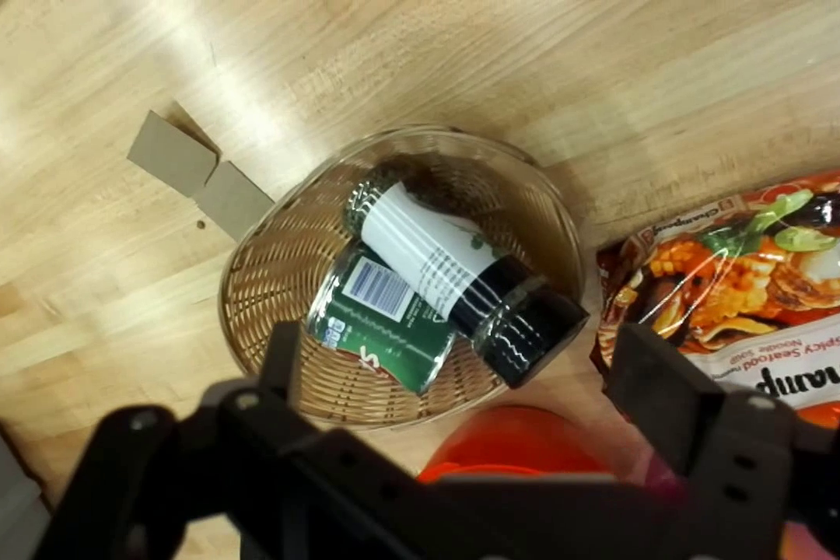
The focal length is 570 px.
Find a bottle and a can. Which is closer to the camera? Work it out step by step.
Bottle: at (519, 321), depth ≈ 24.9 cm
Can: at (374, 321), depth ≈ 29.7 cm
Depths: 24.9 < 29.7
Answer: bottle
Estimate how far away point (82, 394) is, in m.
0.54
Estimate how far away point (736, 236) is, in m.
0.25
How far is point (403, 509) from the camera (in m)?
0.08
